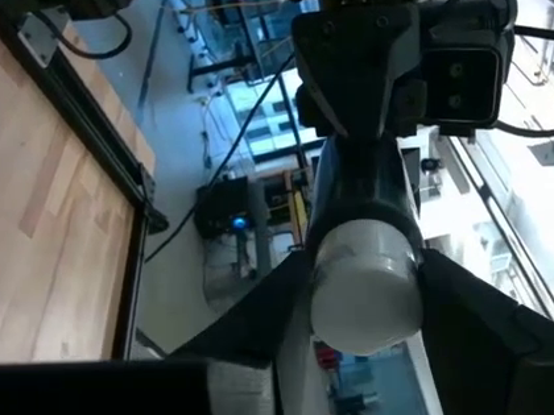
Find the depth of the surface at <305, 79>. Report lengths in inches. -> The depth is 7.3 in.
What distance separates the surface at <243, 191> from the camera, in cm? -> It's 368.1 cm away.
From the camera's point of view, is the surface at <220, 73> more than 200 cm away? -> Yes
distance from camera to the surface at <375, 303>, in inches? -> 3.8 in or so.
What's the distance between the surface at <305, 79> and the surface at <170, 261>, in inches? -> Around 113.2 in.
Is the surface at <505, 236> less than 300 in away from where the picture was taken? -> Yes
